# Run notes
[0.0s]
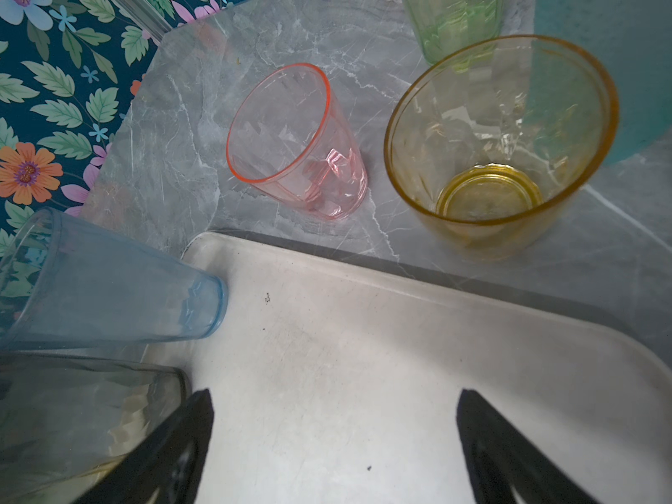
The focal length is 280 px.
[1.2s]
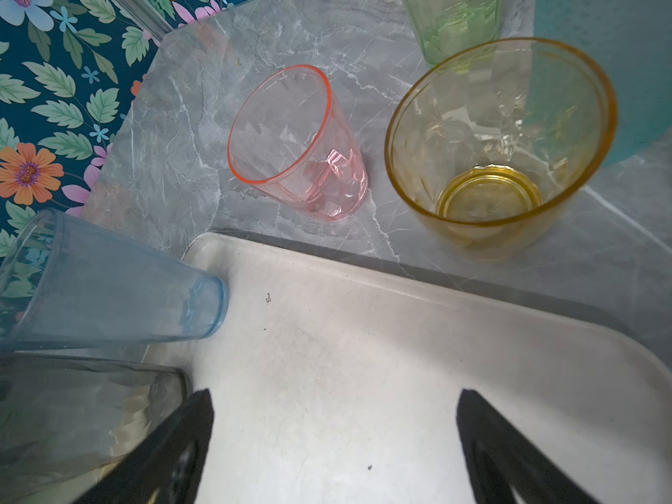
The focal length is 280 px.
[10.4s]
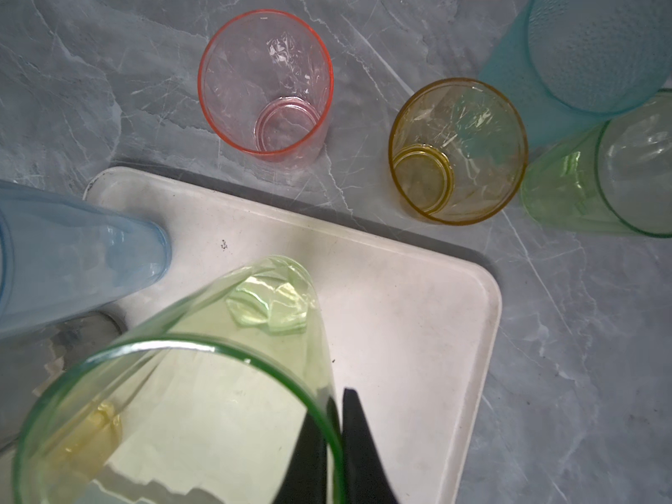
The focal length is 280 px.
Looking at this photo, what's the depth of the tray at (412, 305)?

26.0 centimetres.

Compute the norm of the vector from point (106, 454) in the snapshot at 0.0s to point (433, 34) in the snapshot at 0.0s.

39.4 centimetres.

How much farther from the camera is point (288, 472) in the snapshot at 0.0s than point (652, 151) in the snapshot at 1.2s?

4.3 centimetres.

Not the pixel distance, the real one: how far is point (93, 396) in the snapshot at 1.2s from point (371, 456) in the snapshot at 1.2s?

20.7 centimetres.

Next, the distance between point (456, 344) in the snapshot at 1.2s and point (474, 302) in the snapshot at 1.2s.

2.7 centimetres.

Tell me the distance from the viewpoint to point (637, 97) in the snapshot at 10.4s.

14.9 centimetres.

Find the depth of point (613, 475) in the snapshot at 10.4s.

26.7 centimetres.

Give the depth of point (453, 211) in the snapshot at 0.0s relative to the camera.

20.0 centimetres.

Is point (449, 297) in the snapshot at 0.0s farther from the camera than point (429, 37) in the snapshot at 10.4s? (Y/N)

N.

